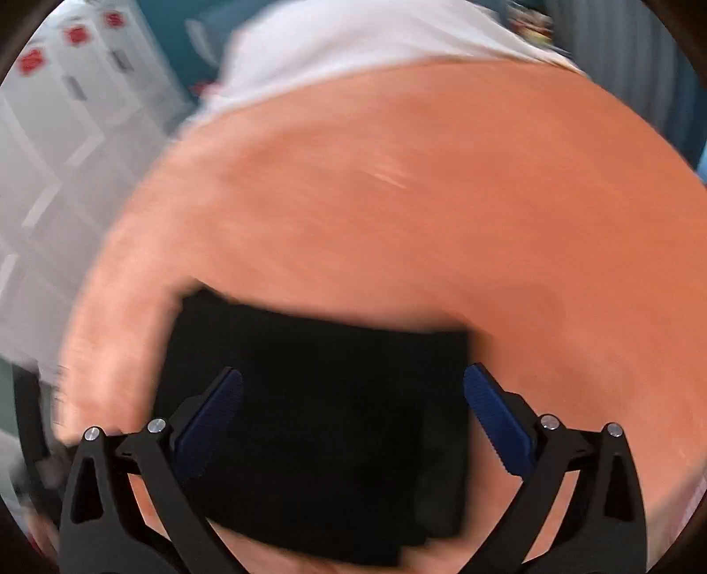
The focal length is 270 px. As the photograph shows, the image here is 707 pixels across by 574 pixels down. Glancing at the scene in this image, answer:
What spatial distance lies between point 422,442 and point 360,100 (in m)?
0.66

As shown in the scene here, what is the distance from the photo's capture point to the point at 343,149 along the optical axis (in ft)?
1.35

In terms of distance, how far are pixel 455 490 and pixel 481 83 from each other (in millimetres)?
787

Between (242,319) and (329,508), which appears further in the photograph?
(242,319)

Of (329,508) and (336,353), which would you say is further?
(336,353)

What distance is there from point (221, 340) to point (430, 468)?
230 mm

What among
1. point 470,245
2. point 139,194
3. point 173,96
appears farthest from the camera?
point 173,96

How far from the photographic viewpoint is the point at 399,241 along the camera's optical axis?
11.10 inches

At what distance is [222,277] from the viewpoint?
32.3 cm

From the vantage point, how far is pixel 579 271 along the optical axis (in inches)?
8.29

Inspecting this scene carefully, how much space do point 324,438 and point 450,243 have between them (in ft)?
0.71

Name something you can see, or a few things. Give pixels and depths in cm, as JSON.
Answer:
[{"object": "pants", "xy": [318, 415], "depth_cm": 20.2}]

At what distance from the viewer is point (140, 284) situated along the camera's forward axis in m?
0.38

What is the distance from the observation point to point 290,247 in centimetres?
31.8

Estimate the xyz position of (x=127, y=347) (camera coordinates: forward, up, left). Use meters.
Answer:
(0.308, -0.089, 0.346)

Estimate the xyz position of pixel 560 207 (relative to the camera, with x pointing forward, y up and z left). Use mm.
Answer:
(254, 101, -255)

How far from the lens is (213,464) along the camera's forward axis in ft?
0.61

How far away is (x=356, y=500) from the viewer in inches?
6.25
